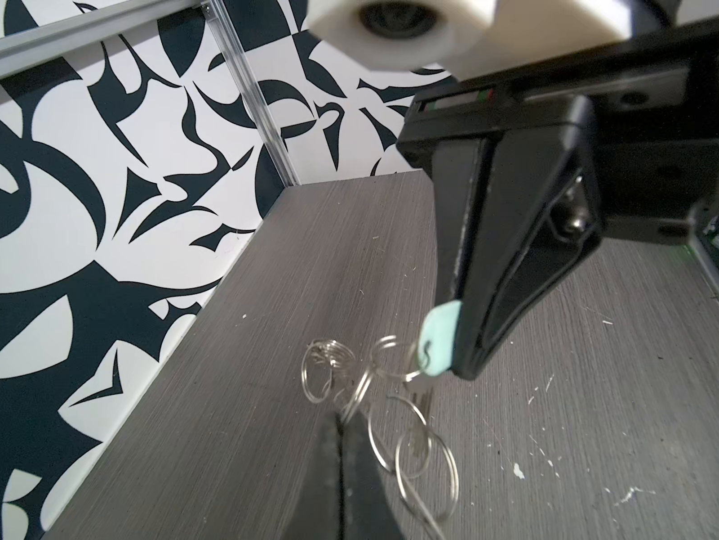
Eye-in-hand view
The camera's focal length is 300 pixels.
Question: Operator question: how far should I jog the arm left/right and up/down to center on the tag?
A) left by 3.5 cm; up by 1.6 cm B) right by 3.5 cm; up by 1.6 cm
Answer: B

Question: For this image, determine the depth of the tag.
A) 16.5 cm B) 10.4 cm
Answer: B

